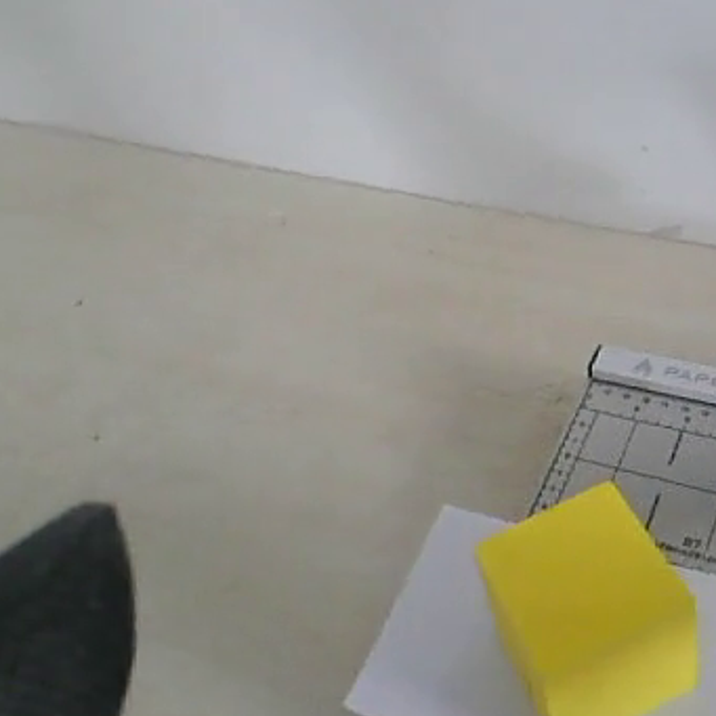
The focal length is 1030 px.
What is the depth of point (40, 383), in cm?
64.6
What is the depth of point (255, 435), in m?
0.586
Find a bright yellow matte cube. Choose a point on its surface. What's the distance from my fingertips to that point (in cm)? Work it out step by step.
Where the fingertips would meet: pixel (514, 581), depth ≈ 12.1 cm
Bright yellow matte cube: pixel (593, 607), depth ≈ 36.4 cm
Ahead = object depth − fingertip depth = 36.4 − 12.1 = 24.3 cm
Right of the fingertips ≈ 2.8 cm
Down from the fingertips ≈ 7.8 cm
Straight-line distance = √(ahead² + right² + down²) = √(24.3² + 2.8² + 7.8²) = 25.7 cm
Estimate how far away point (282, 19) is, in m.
0.683
